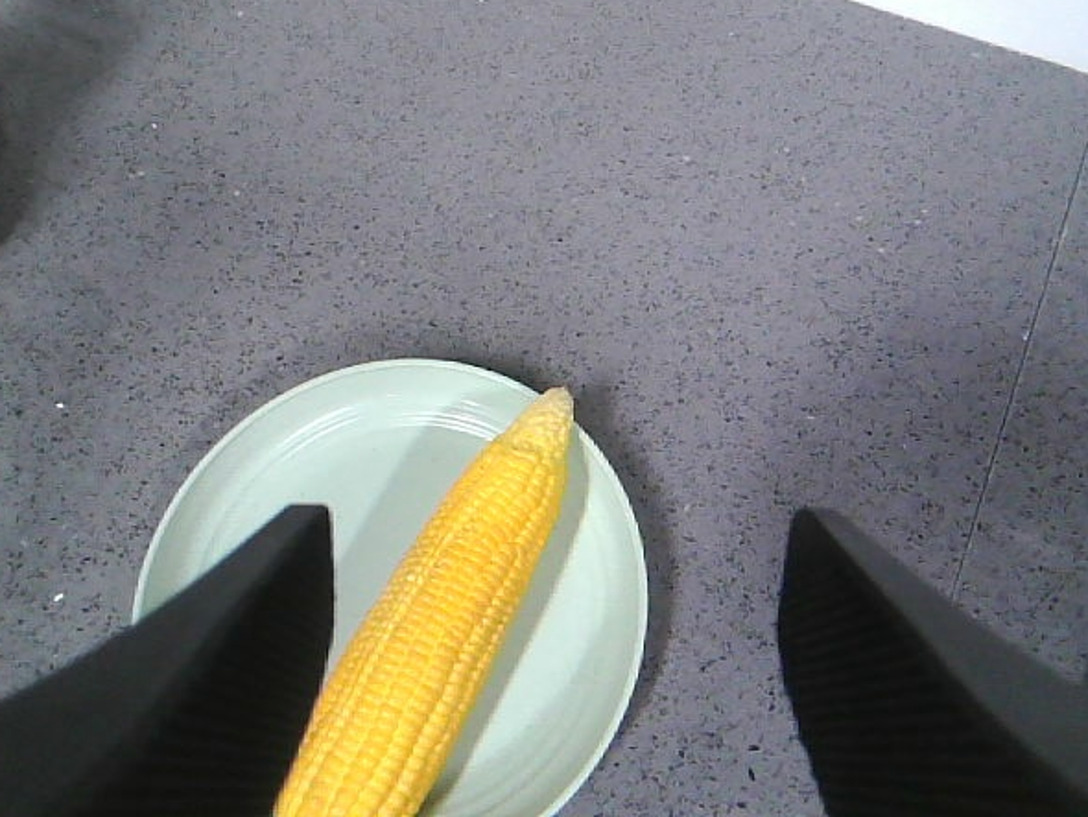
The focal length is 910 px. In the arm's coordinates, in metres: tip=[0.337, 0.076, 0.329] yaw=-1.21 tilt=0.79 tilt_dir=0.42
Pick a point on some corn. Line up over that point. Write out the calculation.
Corn: pixel (399, 696)
Spot straight below the gripper: (589, 693)
Gap right in the picture ≈ -0.064 m
Gap up in the picture ≈ -0.003 m
Picture right, in the arm's axes = (cos(yaw), sin(yaw)) = (cos(-1.21), sin(-1.21)) = (0.353, -0.936)
Picture up, in the arm's axes = (-sin(yaw), cos(yaw)) = (0.936, 0.353)
Move = gap right * picture right + gap up * picture up = -0.064 * (0.353, -0.936) + (-0.003) * (0.936, 0.353) = (-0.025, 0.059) m
New position = tip + move = (0.337, 0.076) + (-0.025, 0.059) = (0.312, 0.135) m
Distance to move = sqrt((-0.025)^2 + 0.059^2) = 0.064 m
Lined up before moving (within 0.02 m)? 0.064 >= 0.02, so no
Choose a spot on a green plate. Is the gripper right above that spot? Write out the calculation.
Green plate: pixel (369, 439)
Spot straight below the gripper: (589, 693)
Gap right in the picture ≈ -0.095 m
Gap up in the picture ≈ 0.102 m
Picture right, in the arm's axes = (cos(yaw), sin(yaw)) = (cos(-1.21), sin(-1.21)) = (0.353, -0.936)
Picture up, in the arm's axes = (-sin(yaw), cos(yaw)) = (0.936, 0.353)
Move = gap right * picture right + gap up * picture up = -0.095 * (0.353, -0.936) + 0.102 * (0.936, 0.353) = (0.062, 0.125) m
New position = tip + move = (0.337, 0.076) + (0.062, 0.125) = (0.399, 0.201) m
Distance to move = sqrt(0.062^2 + 0.125^2) = 0.140 m
Lined up (within 0.02 m)? 0.140 >= 0.02, so no
